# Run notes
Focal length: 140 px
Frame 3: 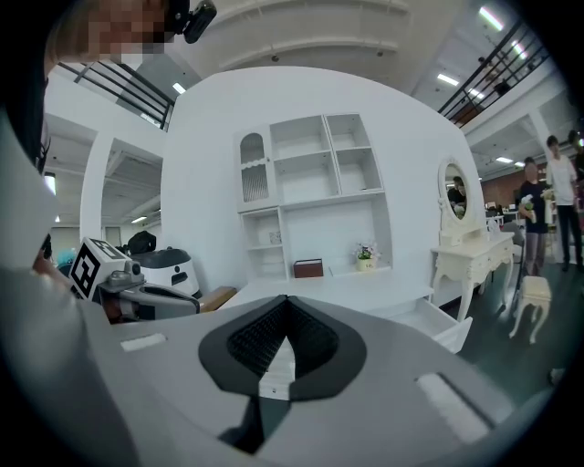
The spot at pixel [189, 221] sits 128 cm from the camera.
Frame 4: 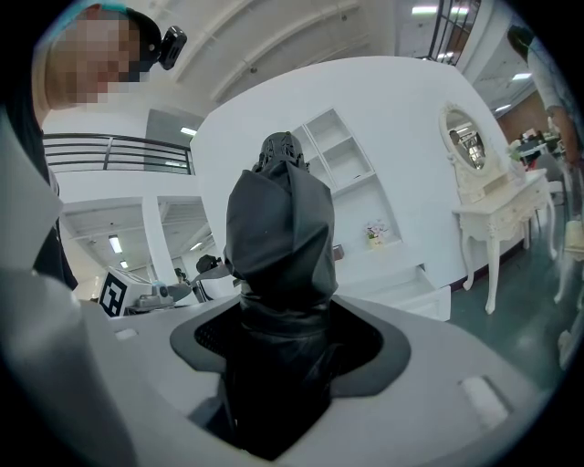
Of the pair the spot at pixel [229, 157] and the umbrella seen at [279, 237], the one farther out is the spot at pixel [229, 157].
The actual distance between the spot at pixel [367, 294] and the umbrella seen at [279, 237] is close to 79 cm.
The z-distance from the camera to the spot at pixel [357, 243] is 114 cm.
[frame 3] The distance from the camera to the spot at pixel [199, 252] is 127 cm.
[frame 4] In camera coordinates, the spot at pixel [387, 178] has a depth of 86 cm.
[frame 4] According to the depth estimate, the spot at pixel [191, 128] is 318 cm from the camera.
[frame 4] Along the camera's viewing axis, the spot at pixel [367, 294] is 65 cm out.
